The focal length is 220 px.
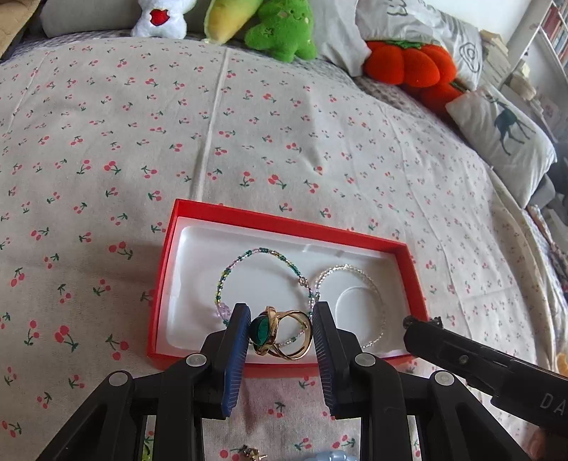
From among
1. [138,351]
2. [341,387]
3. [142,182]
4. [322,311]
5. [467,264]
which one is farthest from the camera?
[467,264]

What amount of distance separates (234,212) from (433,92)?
810mm

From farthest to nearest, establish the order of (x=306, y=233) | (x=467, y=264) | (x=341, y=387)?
(x=467, y=264) > (x=306, y=233) > (x=341, y=387)

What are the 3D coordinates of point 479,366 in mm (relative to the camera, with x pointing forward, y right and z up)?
(84, 91, -59)

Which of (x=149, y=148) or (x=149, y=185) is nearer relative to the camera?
(x=149, y=185)

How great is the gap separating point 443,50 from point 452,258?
774 mm

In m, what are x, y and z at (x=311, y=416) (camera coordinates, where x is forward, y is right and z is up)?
(0.148, 0.019, -0.123)

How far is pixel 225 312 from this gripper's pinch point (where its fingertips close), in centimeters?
3.3

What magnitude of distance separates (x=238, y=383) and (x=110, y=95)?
1.103 feet

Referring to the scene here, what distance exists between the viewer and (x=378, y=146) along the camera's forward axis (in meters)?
0.37

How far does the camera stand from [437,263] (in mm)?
281

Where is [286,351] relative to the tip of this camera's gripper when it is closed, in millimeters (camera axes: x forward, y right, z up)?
(8, 1, -29)

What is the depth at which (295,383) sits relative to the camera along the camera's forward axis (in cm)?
16.2

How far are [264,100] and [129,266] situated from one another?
0.867ft

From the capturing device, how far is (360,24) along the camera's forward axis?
0.59 metres

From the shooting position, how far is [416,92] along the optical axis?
65.8cm

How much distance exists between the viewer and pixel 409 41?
1.946 ft

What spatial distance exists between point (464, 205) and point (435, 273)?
0.759ft

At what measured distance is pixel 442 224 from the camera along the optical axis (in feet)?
1.12

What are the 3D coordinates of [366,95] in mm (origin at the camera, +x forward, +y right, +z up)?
(424, 155, 272)

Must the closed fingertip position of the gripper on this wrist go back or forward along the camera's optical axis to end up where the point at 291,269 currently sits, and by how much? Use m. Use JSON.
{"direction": "forward", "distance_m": 0.039}

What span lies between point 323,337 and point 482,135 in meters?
0.81

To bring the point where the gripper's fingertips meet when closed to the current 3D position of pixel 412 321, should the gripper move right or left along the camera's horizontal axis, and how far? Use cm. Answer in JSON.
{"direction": "right", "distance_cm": 7.3}

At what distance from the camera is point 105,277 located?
14.8 cm

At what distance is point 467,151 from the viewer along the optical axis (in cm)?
46.3

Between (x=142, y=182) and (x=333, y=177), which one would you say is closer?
(x=142, y=182)

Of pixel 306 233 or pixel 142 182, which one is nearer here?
pixel 306 233
